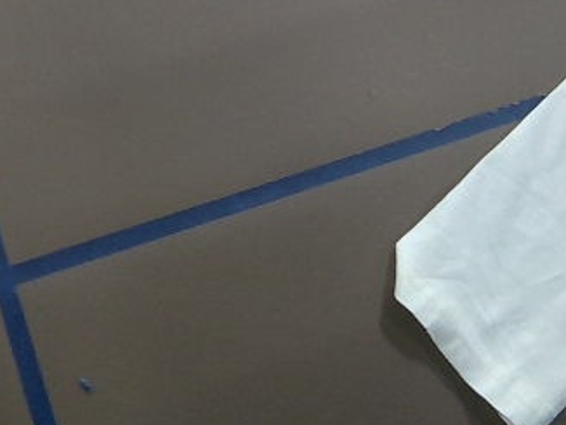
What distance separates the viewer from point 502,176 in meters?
0.43

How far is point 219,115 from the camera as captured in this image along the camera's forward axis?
409 millimetres

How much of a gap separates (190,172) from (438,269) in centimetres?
13.4

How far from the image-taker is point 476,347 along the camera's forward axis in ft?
1.34

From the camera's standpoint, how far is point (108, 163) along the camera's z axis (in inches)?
15.63

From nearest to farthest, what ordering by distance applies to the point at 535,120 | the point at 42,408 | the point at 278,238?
the point at 42,408
the point at 278,238
the point at 535,120

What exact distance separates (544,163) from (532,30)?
0.244ft

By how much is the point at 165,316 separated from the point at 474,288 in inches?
6.15

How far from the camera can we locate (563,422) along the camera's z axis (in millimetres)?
419

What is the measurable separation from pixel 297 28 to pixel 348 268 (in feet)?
0.42

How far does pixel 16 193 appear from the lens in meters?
0.39

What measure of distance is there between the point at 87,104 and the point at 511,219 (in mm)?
225

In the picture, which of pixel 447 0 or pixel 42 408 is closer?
pixel 42 408

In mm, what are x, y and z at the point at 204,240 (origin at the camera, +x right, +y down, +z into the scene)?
(-39, 14, 400)

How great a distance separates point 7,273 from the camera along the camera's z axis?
1.258ft

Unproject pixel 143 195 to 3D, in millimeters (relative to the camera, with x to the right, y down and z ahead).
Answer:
(-69, -9, 398)

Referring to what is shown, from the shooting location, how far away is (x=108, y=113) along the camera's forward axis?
1.311 feet

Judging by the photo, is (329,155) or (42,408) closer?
(42,408)

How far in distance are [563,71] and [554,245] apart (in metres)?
0.10

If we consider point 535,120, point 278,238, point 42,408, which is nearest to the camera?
point 42,408

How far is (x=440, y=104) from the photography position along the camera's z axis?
1.405 feet

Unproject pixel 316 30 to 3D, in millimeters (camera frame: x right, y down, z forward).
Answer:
(18, -96, 422)
